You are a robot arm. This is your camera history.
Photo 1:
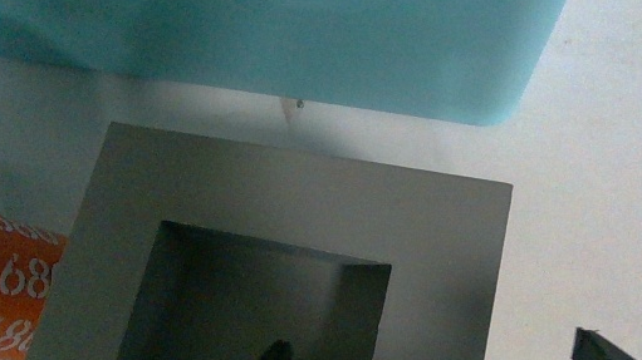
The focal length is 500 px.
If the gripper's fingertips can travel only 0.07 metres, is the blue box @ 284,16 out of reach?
yes

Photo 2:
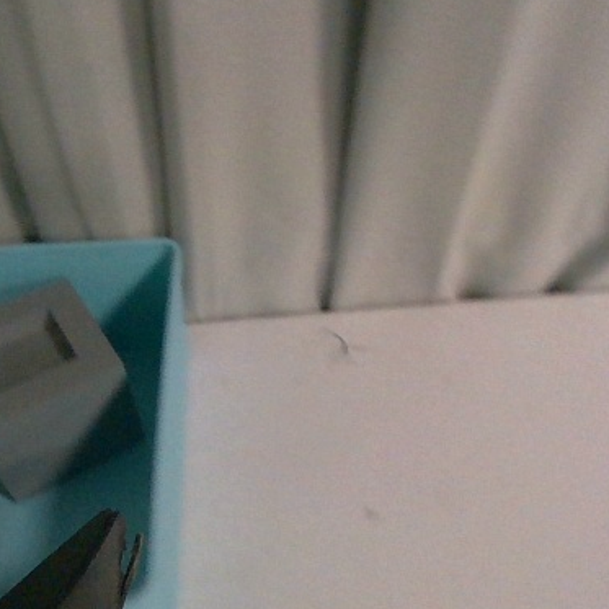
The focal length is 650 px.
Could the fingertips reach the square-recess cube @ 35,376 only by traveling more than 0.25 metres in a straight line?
yes

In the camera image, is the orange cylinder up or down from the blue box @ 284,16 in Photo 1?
down

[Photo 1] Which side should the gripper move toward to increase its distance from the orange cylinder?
right

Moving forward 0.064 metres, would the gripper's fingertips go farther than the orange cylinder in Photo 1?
yes

